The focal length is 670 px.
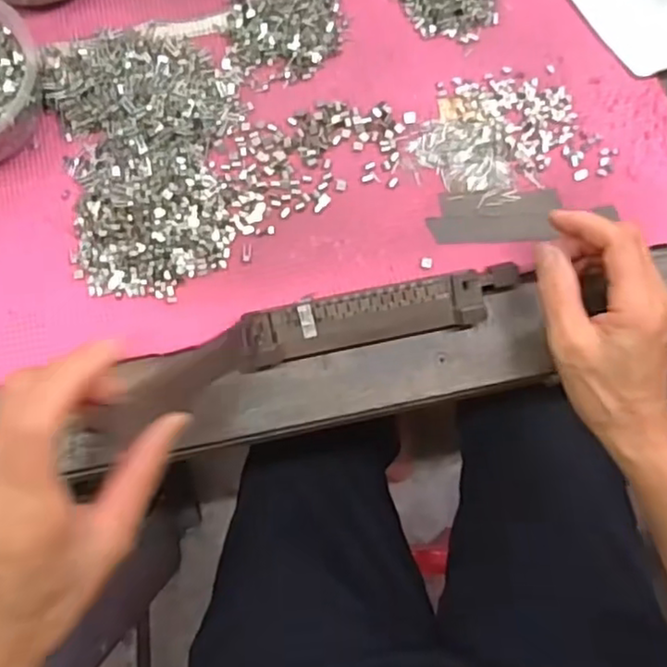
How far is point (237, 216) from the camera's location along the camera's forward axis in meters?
0.428

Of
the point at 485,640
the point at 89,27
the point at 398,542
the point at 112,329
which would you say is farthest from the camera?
the point at 398,542

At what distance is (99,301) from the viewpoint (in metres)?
0.418

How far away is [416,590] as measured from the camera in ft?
2.036

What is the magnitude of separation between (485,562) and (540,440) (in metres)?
0.111

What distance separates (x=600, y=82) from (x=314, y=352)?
27.5cm

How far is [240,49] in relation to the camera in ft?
1.470

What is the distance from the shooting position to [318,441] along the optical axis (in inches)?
23.81

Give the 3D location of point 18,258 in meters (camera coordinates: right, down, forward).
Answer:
(-0.204, -0.051, 0.425)

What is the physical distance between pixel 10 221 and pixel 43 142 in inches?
2.35

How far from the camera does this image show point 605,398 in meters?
0.373

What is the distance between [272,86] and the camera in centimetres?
44.7

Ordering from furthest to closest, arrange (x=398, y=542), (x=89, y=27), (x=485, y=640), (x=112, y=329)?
(x=398, y=542), (x=485, y=640), (x=89, y=27), (x=112, y=329)

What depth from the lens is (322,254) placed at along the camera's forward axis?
42.9 centimetres

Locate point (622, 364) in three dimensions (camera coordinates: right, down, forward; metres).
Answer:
(0.154, 0.014, 0.364)

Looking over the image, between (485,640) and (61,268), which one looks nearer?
(61,268)

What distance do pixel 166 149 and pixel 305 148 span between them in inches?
3.70

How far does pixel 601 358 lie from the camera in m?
0.367

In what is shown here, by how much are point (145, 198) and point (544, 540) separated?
41.3 cm

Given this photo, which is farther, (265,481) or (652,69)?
(265,481)

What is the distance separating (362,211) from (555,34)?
0.197 meters

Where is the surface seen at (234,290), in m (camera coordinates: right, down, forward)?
(-0.063, -0.030, 0.423)

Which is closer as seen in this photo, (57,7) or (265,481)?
(57,7)
